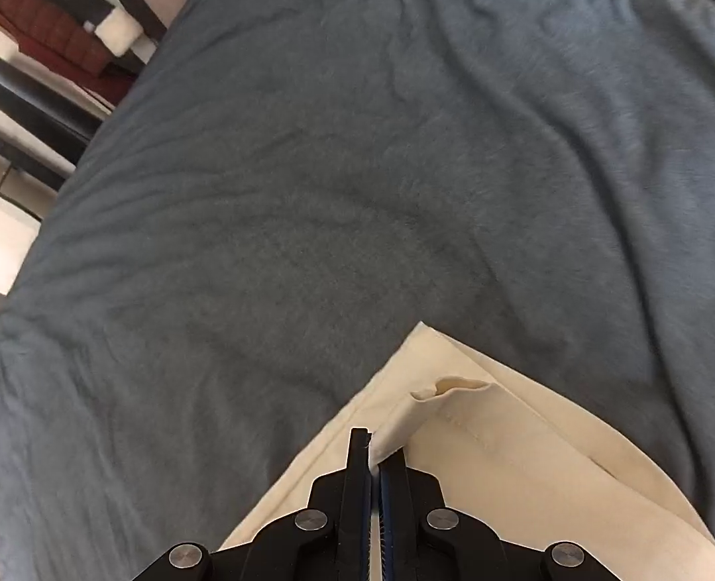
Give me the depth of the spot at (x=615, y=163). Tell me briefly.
Estimated at 0.195 m.
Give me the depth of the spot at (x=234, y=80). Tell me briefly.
Estimated at 0.525 m.
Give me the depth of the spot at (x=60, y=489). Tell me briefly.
Estimated at 0.392 m.
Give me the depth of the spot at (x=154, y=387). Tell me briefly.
Estimated at 0.343 m.
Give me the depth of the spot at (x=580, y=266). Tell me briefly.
Estimated at 0.192 m.
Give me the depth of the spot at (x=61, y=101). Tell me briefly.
Estimated at 1.045 m.
